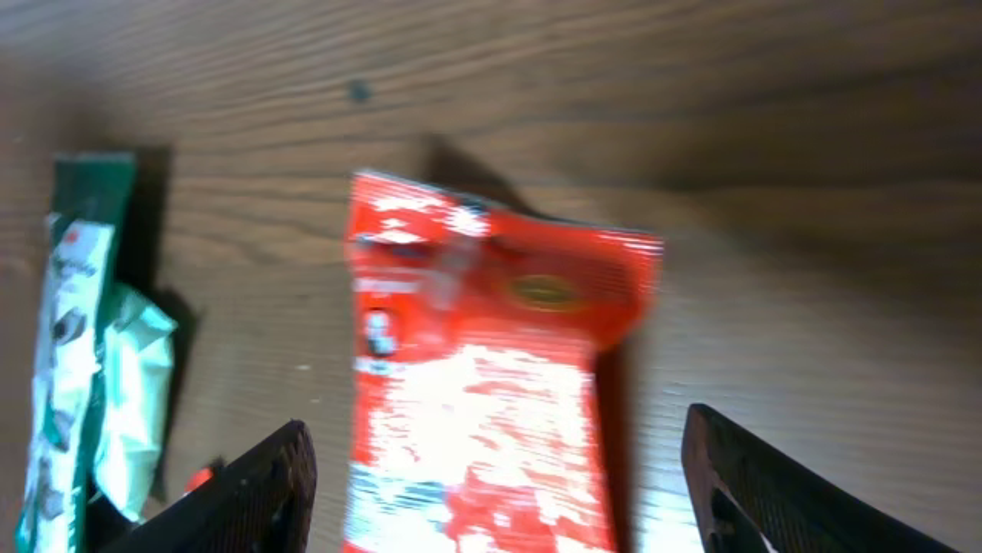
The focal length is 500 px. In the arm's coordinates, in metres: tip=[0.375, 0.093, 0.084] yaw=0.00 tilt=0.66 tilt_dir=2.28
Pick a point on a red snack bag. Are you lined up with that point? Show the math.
Red snack bag: at (499, 292)
Going straight down, the gripper lands at: (574, 404)
Offset right in the picture ≈ -0.026 m
Offset up in the picture ≈ 0.033 m
Picture right, in the arm's axes = (cos(yaw), sin(yaw)) = (cos(0.00), sin(0.00)) = (1.000, 0.000)
Picture up, in the arm's axes = (-sin(yaw), cos(yaw)) = (0.000, 1.000)
Move = offset right * picture right + offset up * picture up = -0.026 * (1.000, 0.000) + 0.033 * (0.000, 1.000) = (-0.026, 0.033) m
Target = tip + move = (0.375, 0.093) + (-0.026, 0.033) = (0.349, 0.126) m
Length of the move = sqrt((-0.026)^2 + 0.033^2) = 0.042 m
Lined up (within 0.02 m)? 0.042 >= 0.02, so no
